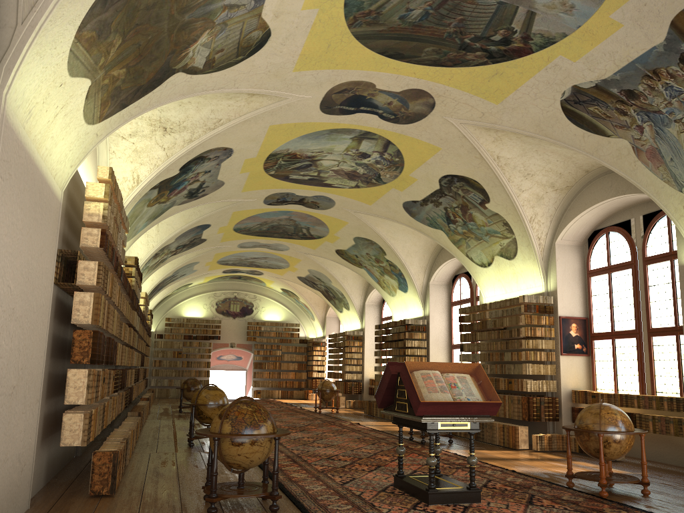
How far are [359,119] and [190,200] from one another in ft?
19.7

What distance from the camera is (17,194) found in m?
5.96

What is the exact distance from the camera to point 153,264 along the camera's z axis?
22.3m

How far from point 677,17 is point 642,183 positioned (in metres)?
3.78

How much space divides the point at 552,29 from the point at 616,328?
794cm

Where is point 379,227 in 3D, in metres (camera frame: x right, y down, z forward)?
(1.33, -1.47, 21.31)

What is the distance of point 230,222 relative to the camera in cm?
2223

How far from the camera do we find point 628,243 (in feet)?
46.5

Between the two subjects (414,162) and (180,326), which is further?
(180,326)

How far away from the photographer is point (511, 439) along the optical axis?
14.6 metres

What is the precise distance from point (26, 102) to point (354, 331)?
25.0m

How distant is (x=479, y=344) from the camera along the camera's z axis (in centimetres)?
1715

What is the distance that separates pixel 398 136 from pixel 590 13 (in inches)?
230

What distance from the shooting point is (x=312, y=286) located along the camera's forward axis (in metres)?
33.5

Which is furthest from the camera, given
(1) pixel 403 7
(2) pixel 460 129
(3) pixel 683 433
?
(2) pixel 460 129

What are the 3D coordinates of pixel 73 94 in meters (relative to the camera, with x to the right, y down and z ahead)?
(-3.13, -2.03, 6.91)

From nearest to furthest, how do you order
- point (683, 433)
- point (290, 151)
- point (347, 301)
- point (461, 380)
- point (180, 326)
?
1. point (461, 380)
2. point (683, 433)
3. point (290, 151)
4. point (347, 301)
5. point (180, 326)

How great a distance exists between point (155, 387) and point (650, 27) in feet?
110

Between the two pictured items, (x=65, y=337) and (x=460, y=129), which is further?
(x=460, y=129)

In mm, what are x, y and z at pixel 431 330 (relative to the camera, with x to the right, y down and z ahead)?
(3420, 2402, 22713)

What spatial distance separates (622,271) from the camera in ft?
47.2

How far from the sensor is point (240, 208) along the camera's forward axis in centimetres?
2041

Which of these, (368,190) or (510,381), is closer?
(510,381)
